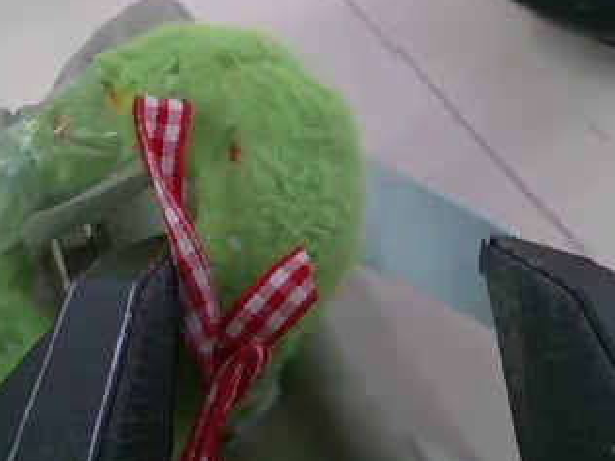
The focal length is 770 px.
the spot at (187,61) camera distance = 11 cm
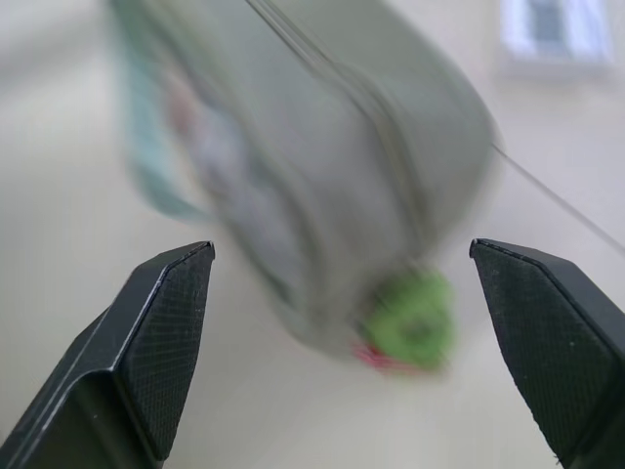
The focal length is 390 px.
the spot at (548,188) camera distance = 28 cm
